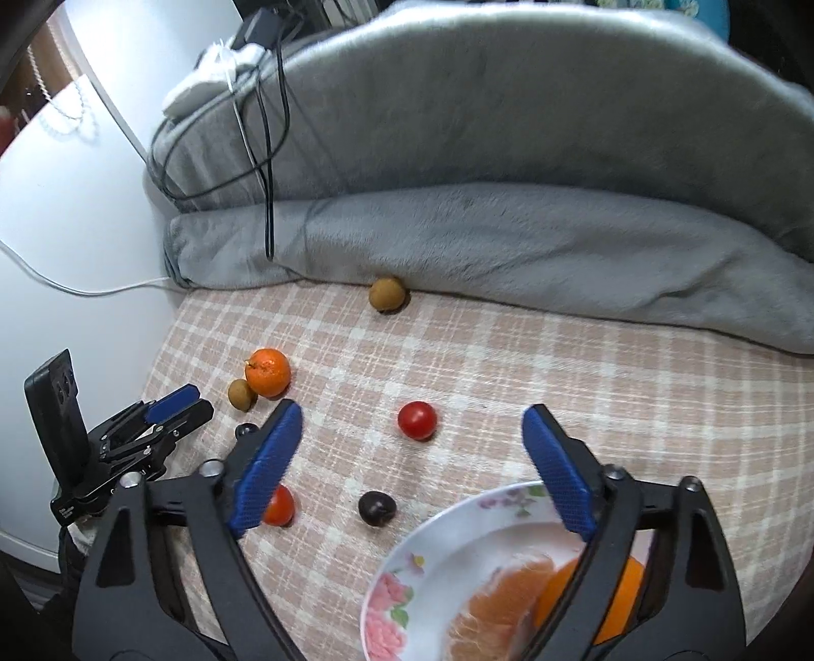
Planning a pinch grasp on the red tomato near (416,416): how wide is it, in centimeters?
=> Probably around 2.5 cm.
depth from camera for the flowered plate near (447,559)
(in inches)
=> Its depth is about 5.4 in.
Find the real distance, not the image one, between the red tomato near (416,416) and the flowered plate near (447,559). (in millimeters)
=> About 92 mm apart.
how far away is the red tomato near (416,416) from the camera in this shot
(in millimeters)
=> Its depth is about 189 mm.
